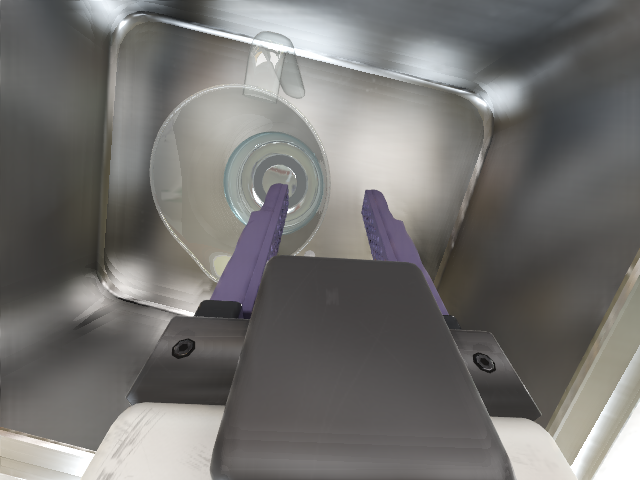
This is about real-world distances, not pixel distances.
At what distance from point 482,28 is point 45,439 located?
1.457 ft

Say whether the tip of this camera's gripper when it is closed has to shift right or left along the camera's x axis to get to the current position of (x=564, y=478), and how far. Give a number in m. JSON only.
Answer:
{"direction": "right", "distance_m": 0.036}

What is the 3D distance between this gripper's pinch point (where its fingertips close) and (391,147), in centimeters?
16.9

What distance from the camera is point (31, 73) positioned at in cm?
22.9

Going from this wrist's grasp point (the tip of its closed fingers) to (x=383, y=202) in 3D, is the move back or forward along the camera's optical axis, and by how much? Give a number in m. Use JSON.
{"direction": "back", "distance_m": 0.019}

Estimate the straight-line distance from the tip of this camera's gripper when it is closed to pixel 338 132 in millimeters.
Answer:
161

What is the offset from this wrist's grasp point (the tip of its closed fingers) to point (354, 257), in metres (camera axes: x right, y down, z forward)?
(0.039, 0.049, 0.156)

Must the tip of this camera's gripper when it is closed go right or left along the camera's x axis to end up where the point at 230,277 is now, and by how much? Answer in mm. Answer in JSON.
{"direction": "left", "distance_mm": 35}

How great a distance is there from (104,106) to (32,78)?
6.9 centimetres

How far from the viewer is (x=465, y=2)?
0.176 metres

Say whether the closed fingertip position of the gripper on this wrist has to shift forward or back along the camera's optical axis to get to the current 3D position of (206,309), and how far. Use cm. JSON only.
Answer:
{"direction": "back", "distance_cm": 9.2}

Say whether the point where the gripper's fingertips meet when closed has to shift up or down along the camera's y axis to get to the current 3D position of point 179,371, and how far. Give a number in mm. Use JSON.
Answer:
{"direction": "down", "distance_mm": 54}

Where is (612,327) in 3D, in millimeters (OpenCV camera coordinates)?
(164, 49, 145)

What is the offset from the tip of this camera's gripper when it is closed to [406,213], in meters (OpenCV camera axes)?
(0.100, -0.005, 0.141)

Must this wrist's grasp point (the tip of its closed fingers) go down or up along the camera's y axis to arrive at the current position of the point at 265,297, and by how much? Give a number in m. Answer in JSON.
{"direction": "down", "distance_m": 0.036}

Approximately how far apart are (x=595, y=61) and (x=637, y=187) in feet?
0.320

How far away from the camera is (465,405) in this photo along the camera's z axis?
0.099 feet

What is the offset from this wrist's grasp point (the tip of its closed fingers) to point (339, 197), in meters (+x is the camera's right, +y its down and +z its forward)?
(0.020, -0.024, 0.142)

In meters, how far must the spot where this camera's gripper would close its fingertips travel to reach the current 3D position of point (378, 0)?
0.158

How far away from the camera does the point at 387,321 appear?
0.039 m
